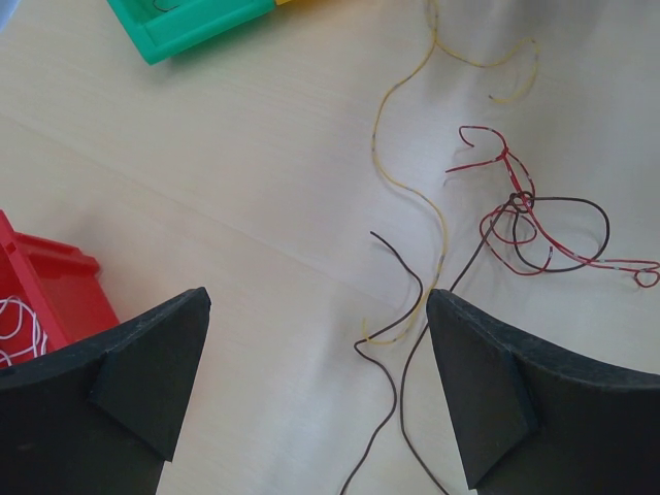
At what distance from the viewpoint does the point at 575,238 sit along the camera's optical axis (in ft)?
0.899

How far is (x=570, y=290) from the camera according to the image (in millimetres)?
269

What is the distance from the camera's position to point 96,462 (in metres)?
0.081

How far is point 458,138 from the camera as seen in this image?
303mm

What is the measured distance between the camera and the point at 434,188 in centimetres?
29.9

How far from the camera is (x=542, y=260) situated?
27.5 centimetres

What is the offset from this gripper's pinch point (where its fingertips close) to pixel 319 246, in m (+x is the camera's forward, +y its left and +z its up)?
(0.157, 0.005, 0.021)

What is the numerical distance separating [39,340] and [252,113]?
0.255 metres

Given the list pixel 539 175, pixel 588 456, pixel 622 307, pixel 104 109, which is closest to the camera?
pixel 588 456

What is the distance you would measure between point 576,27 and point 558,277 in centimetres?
19.3

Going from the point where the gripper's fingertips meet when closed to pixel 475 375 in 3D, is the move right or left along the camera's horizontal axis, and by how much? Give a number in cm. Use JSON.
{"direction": "right", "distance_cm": 4.3}

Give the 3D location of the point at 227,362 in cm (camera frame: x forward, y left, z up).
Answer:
(30.3, 7.9, -8.2)

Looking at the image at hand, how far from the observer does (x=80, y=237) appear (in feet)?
1.142

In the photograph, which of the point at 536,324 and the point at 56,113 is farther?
the point at 56,113

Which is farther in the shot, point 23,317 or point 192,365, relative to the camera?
point 23,317

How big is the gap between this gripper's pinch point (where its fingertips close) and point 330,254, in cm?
15.5

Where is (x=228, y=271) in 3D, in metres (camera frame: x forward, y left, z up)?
(0.316, 0.082, -0.014)

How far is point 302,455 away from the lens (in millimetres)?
280

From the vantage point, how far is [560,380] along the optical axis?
6.6 cm

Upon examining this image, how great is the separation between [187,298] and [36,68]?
0.412 m

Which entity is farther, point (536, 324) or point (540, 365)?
point (536, 324)

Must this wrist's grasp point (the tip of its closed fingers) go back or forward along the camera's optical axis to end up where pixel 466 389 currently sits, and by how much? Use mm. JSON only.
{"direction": "back", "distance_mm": 38}

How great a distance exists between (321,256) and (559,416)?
9.65 inches

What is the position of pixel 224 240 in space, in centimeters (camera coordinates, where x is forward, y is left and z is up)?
(32.2, 8.7, 1.0)

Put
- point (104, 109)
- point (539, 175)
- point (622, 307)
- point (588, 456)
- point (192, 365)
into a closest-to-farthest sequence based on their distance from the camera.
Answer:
point (588, 456)
point (192, 365)
point (622, 307)
point (539, 175)
point (104, 109)

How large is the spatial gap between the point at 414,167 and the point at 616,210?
0.461 ft

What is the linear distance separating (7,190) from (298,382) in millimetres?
329
